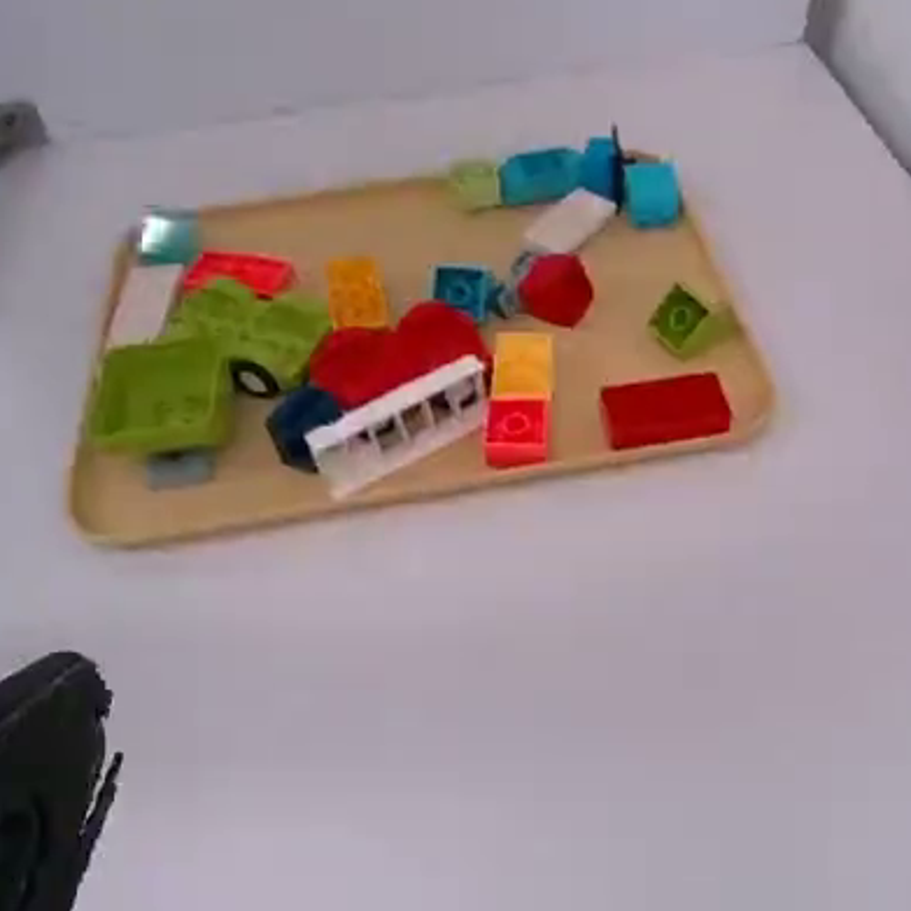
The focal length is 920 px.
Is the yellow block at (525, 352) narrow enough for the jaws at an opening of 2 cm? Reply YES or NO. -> NO
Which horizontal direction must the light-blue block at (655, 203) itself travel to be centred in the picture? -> left
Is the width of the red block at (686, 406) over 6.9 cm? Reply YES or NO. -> NO
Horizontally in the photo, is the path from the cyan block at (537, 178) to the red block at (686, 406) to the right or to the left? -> right
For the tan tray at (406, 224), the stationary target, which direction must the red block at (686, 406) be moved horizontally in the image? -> left
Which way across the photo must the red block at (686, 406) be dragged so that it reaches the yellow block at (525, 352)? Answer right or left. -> left
